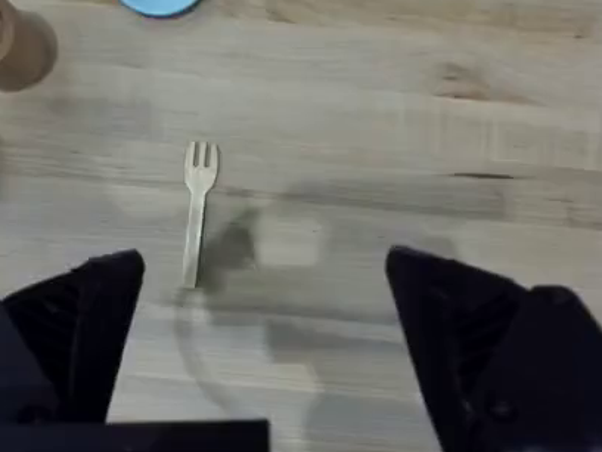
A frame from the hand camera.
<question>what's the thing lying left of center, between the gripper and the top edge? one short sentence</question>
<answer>it's a pale fork with a long thin handle.</answer>
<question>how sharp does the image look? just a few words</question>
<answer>a bit soft and blurry</answer>
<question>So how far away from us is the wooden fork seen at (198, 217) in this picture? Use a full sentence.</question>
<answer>The distance between the lens and the wooden fork seen at (198, 217) is 0.406 m.</answer>
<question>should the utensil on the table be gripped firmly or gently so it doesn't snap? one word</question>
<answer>gently</answer>
